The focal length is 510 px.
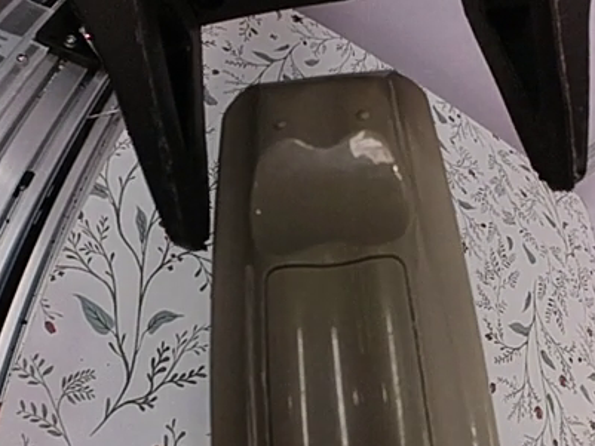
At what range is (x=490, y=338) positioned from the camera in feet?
1.590

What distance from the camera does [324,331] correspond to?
0.247ft

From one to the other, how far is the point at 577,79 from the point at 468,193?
546 millimetres

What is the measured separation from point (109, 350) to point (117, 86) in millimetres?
257

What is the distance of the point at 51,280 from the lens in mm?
308

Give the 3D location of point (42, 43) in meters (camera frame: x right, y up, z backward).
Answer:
(-0.229, 0.160, -0.395)

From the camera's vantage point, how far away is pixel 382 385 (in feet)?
0.228

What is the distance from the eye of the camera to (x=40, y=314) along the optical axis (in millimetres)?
293

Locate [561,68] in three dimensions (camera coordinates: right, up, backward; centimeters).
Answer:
(4.9, 3.0, -8.4)

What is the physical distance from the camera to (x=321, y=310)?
0.077m

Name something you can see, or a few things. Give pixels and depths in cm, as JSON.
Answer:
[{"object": "rectangular cover panel", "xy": [346, 423], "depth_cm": 6.7}]

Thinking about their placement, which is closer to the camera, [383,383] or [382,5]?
[383,383]

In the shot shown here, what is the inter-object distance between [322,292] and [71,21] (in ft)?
1.474

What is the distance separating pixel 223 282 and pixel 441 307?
3.7cm

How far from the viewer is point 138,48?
85mm

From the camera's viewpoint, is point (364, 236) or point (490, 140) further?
point (490, 140)

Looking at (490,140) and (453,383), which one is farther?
(490,140)

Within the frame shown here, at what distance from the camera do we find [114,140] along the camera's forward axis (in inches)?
15.43
